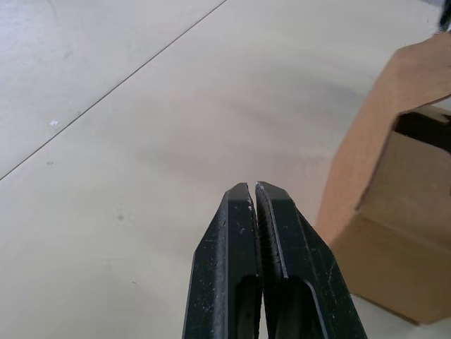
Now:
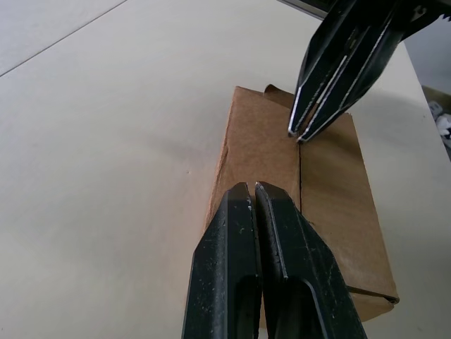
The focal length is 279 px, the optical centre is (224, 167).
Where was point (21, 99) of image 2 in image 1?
[159, 88]
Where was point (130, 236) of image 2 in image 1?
hidden
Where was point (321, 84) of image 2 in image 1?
out of view
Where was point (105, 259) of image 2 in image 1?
hidden
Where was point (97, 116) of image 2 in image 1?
[224, 107]
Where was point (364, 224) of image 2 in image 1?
out of view
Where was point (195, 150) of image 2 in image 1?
[314, 143]
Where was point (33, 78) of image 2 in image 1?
[164, 69]
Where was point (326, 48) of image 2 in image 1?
moved
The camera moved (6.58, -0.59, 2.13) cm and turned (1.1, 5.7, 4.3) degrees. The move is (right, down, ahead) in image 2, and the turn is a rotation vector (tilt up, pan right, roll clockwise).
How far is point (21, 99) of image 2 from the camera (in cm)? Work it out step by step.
Same point in image 1: (159, 88)
Lens distortion: small
With the camera's turn undone = (159, 88) rotated by (-1.1, -5.7, -4.3) degrees = (124, 98)
Parallax in x = 124 - 21 = 103 px
Pixels from centre = 124 - 224 = -100 px
Depth = (focal length * move right - pixels from centre * move ahead) / parallax = (279 * 6.58 - (-100) * 2.13) / 103 = (1835.82 - (-213)) / 103 = 2048.82 / 103 = 19.9 cm
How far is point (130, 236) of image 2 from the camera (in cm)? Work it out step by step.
Same point in image 1: hidden, so can't triangulate
Depth ~ 14.9 cm
